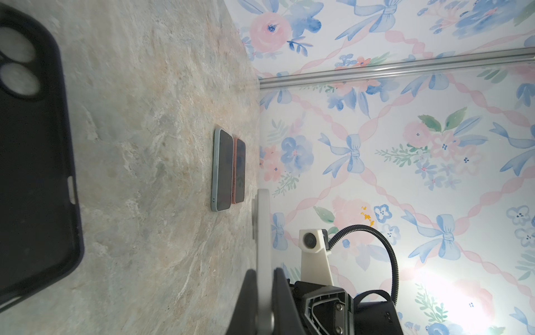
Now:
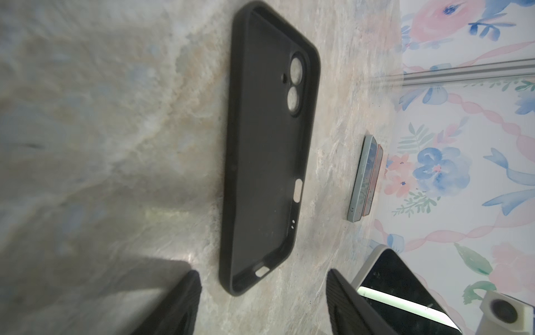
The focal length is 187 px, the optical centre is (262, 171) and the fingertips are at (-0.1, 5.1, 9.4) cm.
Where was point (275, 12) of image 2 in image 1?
out of view
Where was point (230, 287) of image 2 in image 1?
out of view
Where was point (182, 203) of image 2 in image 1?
out of view
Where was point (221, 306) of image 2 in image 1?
out of view
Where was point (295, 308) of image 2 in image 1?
[136, 323]
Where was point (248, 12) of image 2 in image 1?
out of view
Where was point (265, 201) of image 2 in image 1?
out of view
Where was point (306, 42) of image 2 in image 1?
[9, 9]
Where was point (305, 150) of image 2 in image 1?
[67, 141]
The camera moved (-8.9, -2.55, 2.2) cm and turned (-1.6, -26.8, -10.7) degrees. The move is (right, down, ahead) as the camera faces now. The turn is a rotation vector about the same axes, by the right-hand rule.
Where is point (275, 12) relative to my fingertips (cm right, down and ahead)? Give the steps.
In image 1: out of view, so can't triangulate
Estimated depth ≈ 9.7 cm
Right of the camera ≈ 0.7 cm
Down from the camera ≈ -7.7 cm
Offset = (right, down, depth) − fingertips = (0.7, -7.7, 9.7) − (-0.1, 5.1, 9.4) = (0.8, -12.8, 0.3) cm
Is that point where the fingertips would close? no
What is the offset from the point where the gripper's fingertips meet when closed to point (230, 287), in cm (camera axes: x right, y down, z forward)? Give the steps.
In image 1: out of view, so can't triangulate
Estimated depth ≈ 10.9 cm
Right of the camera ≈ -1.9 cm
Down from the camera ≈ 6.3 cm
Offset = (right, down, depth) − fingertips = (-1.9, 6.3, 10.9) − (-0.1, 5.1, 9.4) = (-1.8, 1.2, 1.5) cm
Is that point where the fingertips would close? maybe
